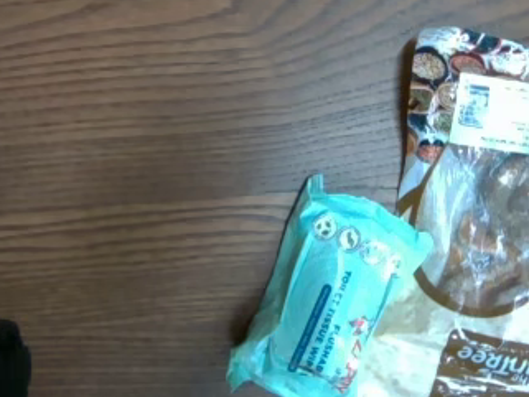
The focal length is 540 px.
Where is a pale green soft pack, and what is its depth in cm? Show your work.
Pixel: (351, 252)
Endpoints: (271, 279), (372, 325)
Apparent span = sqrt((372 - 271)^2 + (325 - 279)^2) = 111 px
Actual span ≈ 6.3 cm
Distance = focal length * actual span / apparent span = 540 * 6.3 / 111 = 30.6 cm
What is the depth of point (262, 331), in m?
0.296
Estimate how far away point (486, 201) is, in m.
0.302
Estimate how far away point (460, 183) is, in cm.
30.4
